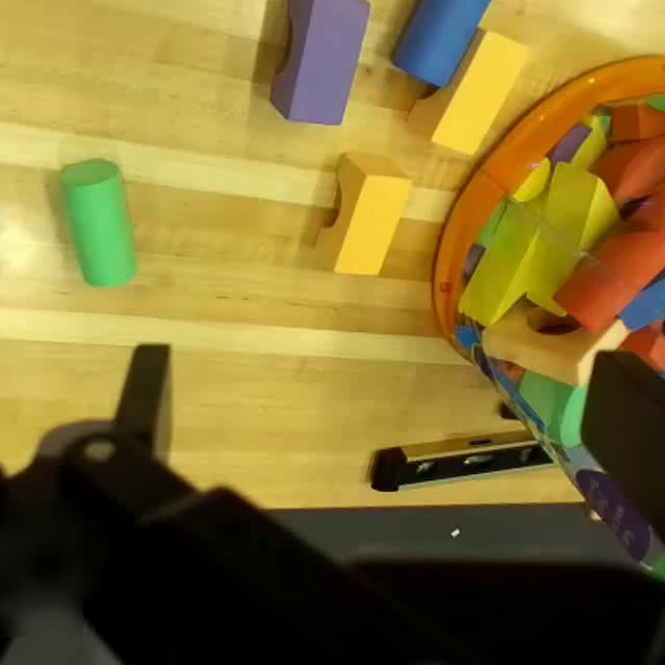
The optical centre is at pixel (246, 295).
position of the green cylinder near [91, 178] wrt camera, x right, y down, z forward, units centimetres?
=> (-9.2, -6.8, 46.2)
